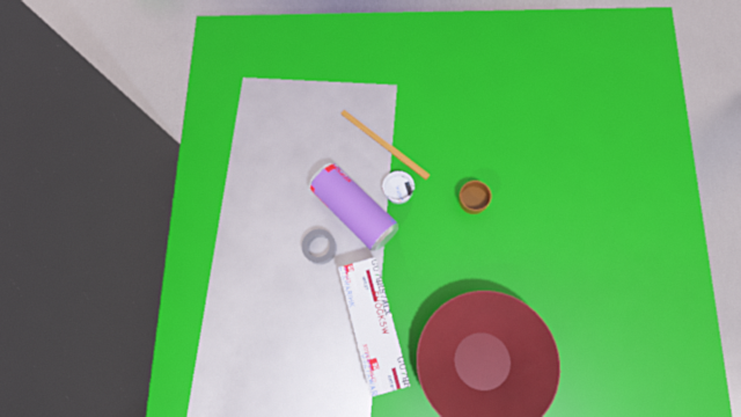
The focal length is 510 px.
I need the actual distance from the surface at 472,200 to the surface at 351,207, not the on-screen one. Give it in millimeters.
178

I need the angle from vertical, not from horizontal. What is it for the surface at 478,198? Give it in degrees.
89

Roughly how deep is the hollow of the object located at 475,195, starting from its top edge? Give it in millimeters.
20

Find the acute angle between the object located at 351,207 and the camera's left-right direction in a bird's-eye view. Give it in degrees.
46

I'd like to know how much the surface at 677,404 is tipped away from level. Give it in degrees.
0

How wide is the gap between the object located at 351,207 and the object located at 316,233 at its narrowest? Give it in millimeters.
23

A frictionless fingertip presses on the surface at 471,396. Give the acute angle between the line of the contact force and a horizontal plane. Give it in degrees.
49

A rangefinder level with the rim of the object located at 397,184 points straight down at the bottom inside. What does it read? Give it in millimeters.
14

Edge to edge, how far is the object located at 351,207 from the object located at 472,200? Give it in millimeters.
94

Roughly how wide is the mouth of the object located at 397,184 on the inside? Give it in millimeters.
41

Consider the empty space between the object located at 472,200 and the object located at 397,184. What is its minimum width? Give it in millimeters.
65

